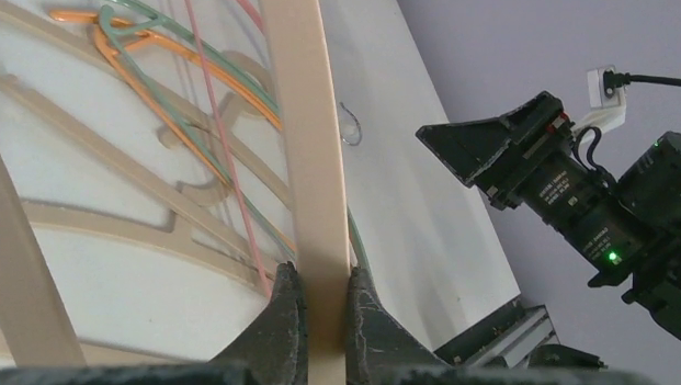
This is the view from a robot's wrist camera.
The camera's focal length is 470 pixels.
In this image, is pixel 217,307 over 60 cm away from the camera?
no
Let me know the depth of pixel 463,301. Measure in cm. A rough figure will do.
The depth is 65 cm.
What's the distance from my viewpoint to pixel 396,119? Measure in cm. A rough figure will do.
Its depth is about 72 cm.
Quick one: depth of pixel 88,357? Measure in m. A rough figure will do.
Depth: 0.31 m.
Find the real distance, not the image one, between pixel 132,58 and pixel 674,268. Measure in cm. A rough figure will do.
48 cm or so.
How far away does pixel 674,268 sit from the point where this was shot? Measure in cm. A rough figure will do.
It's about 36 cm away.
